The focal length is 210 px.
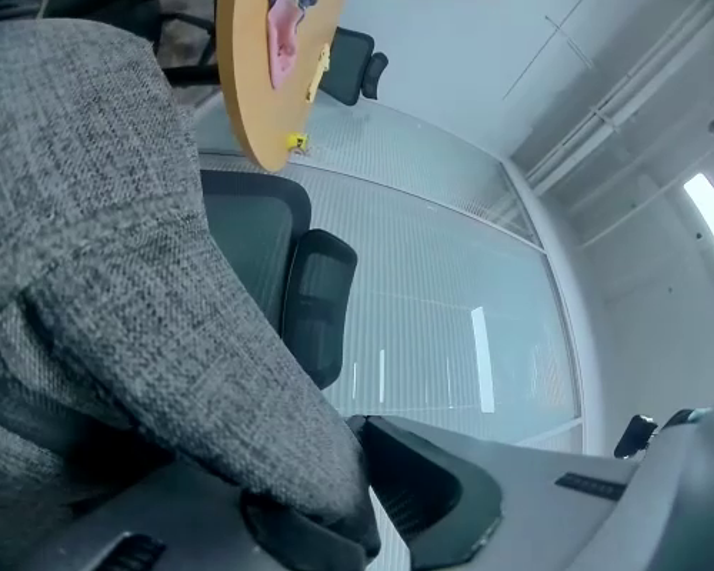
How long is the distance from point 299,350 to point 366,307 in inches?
11.23

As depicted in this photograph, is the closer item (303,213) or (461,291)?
(303,213)

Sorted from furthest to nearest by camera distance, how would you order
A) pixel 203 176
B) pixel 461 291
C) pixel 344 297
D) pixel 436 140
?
pixel 436 140 > pixel 461 291 > pixel 344 297 > pixel 203 176

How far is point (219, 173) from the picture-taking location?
315 mm

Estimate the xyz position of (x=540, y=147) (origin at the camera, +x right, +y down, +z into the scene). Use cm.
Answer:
(188.1, -150.4, 165.4)

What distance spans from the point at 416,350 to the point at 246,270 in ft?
1.779

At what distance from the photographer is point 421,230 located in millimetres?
902

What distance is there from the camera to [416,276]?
789mm

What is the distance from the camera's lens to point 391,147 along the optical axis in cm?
114.5

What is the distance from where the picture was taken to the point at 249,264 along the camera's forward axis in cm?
39.3

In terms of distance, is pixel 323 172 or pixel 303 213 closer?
pixel 303 213

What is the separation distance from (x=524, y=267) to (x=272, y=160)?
1317 millimetres

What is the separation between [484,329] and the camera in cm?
78.0

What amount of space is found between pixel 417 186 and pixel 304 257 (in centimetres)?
84.7

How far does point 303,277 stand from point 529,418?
1033 millimetres

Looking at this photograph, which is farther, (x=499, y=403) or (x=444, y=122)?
(x=444, y=122)

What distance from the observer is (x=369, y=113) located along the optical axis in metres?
1.300

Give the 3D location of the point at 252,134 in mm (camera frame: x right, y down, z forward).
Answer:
(-200, -293, 354)

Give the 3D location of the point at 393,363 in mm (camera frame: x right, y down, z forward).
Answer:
(111, 237, 622)

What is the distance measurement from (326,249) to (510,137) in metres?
2.381

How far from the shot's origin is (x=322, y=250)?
449 mm

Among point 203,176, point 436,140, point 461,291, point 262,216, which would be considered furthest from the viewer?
point 436,140

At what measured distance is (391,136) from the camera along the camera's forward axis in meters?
1.217
